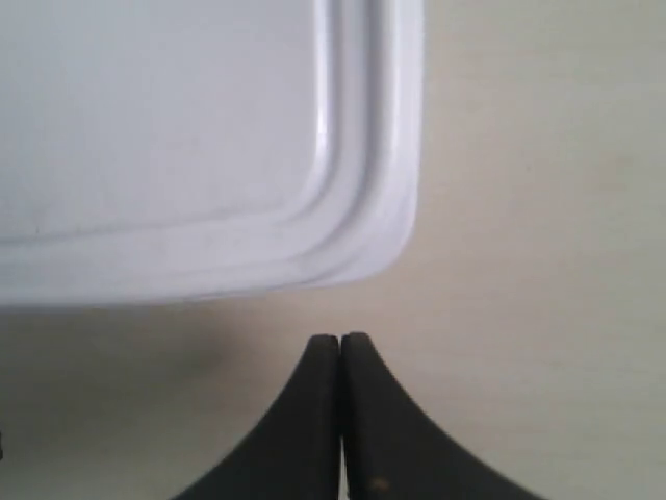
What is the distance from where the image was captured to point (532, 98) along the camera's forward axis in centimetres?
13.8

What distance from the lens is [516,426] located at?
5.75 inches

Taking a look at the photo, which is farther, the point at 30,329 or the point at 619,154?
the point at 30,329

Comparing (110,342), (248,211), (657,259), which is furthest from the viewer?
(110,342)

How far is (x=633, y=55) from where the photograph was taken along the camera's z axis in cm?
13.1

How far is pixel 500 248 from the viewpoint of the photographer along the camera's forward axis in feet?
0.470

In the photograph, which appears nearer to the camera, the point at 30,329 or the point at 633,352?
the point at 633,352

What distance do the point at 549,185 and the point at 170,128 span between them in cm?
11.5

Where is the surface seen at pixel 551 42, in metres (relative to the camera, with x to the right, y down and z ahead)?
(0.057, -0.049, 0.136)

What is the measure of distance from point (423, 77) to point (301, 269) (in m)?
0.066

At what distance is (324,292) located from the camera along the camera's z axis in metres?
0.158

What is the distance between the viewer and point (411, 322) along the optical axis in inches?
5.95

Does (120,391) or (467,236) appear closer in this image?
(467,236)

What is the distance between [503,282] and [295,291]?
0.062 m

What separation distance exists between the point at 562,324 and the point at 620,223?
31 mm

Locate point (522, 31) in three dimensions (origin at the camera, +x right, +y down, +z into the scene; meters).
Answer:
(0.051, -0.053, 0.137)

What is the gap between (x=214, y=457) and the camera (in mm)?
179

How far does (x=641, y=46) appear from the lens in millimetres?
130

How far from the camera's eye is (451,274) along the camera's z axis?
146 mm

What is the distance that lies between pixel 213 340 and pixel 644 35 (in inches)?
5.98

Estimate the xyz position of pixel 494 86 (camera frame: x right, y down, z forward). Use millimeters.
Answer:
(44, -39, 140)

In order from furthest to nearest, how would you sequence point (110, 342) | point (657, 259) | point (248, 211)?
point (110, 342) > point (248, 211) > point (657, 259)
